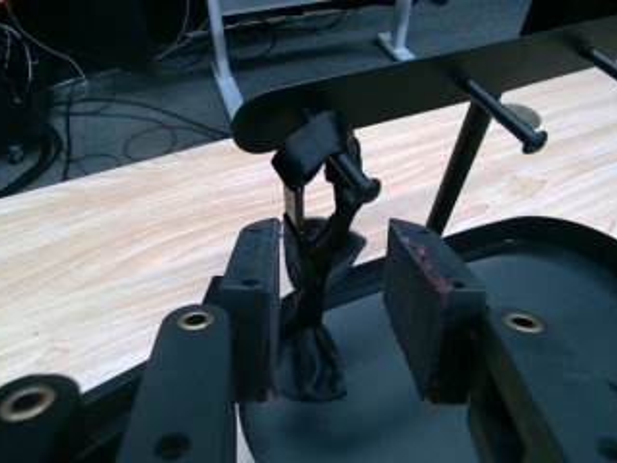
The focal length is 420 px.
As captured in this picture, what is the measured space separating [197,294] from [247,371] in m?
0.247

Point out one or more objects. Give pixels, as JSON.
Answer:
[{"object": "black strap", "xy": [321, 251]}]

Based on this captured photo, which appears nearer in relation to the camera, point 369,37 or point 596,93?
point 596,93

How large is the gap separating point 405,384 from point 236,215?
0.192 meters

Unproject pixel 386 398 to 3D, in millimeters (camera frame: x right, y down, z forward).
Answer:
(49, 105, 265)

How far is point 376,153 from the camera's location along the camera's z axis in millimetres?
413

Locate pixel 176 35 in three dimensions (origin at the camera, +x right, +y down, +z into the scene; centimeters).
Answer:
(-55.7, -82.3, 173.4)

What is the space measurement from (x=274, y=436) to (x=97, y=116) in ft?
5.018

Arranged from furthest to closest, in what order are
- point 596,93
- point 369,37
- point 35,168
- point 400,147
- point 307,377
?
point 369,37
point 35,168
point 596,93
point 400,147
point 307,377

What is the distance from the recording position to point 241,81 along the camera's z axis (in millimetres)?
1621

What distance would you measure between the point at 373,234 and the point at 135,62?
1384 mm

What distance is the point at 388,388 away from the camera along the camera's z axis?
268 millimetres

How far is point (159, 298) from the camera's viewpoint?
310 millimetres

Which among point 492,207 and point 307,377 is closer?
point 307,377

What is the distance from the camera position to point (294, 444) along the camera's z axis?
0.811 ft

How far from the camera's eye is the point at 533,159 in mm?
409

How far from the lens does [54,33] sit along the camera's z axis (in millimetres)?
1514

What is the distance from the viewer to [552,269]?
326mm
